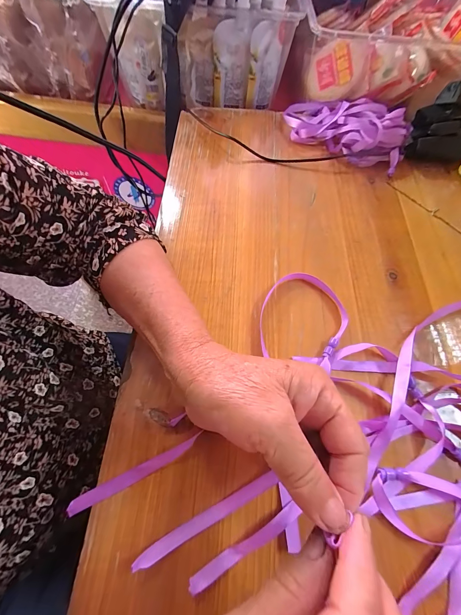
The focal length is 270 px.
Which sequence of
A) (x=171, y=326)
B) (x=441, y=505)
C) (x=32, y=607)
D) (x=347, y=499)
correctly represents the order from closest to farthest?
(x=347, y=499)
(x=171, y=326)
(x=441, y=505)
(x=32, y=607)

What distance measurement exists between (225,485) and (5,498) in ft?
0.612

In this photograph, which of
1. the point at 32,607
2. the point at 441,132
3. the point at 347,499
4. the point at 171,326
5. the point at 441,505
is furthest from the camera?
the point at 441,132

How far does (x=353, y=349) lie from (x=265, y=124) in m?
0.361

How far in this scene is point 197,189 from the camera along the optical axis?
0.352 meters

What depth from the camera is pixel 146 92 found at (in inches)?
17.94

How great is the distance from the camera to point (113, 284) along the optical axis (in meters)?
0.228

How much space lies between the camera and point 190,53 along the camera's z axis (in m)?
0.401

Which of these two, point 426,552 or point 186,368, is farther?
point 426,552

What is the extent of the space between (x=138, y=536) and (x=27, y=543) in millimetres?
146

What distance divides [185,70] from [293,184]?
27.2 cm

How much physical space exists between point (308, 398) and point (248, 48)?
1.673 ft

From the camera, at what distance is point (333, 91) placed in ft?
1.392

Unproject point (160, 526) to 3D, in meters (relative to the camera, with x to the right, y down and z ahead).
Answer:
(-0.051, 0.159, 0.197)

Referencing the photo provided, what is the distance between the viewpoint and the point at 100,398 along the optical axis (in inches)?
12.89

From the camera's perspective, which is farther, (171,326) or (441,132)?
(441,132)

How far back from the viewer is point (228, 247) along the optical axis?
12.14 inches

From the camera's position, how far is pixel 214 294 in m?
0.281

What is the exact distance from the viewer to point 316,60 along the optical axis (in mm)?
417

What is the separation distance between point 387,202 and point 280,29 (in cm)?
31.7

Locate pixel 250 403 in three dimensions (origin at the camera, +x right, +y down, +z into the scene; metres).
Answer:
(0.010, 0.048, 0.134)

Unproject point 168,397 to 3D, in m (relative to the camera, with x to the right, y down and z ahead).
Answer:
(-0.055, 0.079, 0.238)
